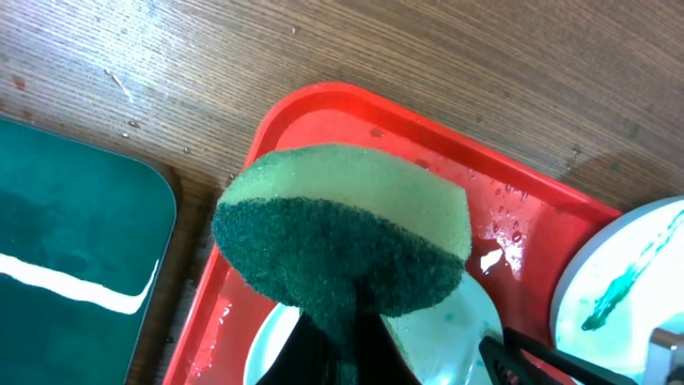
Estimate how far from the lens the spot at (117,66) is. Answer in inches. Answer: Roughly 7.5 inches from the viewpoint.
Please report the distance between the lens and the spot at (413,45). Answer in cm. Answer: 21.9 centimetres, roughly.
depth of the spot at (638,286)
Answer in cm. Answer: Approximately 27.1 centimetres.
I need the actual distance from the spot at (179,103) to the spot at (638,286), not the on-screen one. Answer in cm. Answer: 35.9 centimetres
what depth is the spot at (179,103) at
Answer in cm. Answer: About 20.1 centimetres from the camera.
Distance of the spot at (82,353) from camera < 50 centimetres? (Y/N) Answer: Y.
